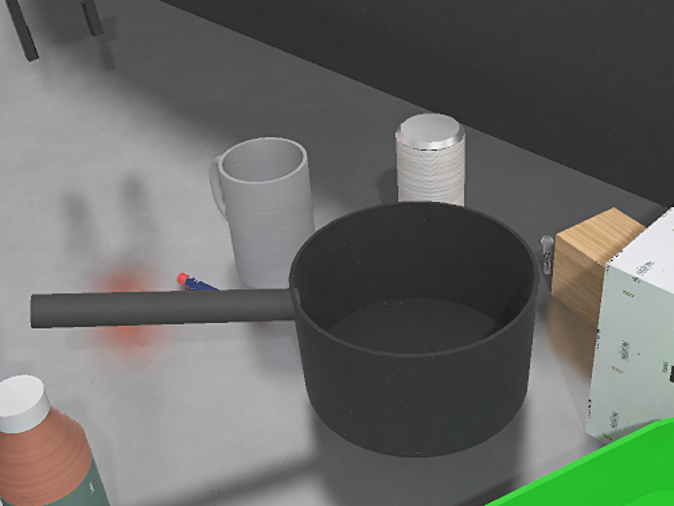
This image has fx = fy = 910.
> farther from camera: the bottle @ (45, 473) than the surface at (269, 407)? Reply YES or NO.
NO
> So which is further, the mug @ (264, 206) or the surface at (649, 202)?
the surface at (649, 202)
> how far away is the pot @ (378, 303) from the mug @ (264, 206)
Report lengths in millimeters.
121 mm
> Depth of the pot @ (378, 303) from the viewer (millimeters)?
739 mm
> Of the surface at (361, 315) and the surface at (187, 236), which one is farther from the camera?
the surface at (187, 236)
